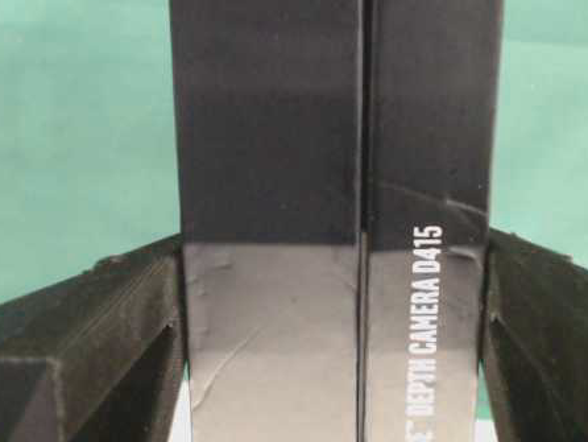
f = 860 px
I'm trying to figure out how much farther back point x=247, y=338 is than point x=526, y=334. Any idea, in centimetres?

2.5 cm

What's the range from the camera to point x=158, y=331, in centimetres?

13.2 cm

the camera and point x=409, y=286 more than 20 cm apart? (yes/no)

no

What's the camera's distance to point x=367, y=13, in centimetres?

12.2 cm

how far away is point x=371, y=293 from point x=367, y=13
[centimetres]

4.5 cm

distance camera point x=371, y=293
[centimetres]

13.9 cm

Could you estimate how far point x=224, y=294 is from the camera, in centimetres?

13.9 cm

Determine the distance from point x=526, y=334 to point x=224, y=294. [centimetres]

4.9 cm

